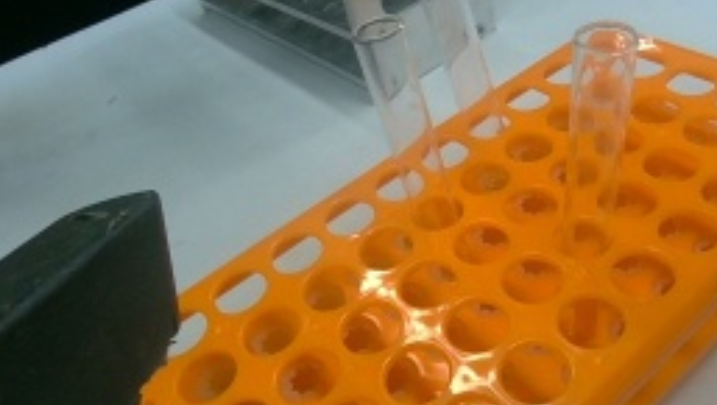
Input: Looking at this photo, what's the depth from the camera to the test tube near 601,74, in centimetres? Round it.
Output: 15cm
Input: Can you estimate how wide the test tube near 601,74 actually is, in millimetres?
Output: 14mm
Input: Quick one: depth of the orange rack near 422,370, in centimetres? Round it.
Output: 17cm
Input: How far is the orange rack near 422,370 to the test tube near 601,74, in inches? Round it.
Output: 4in
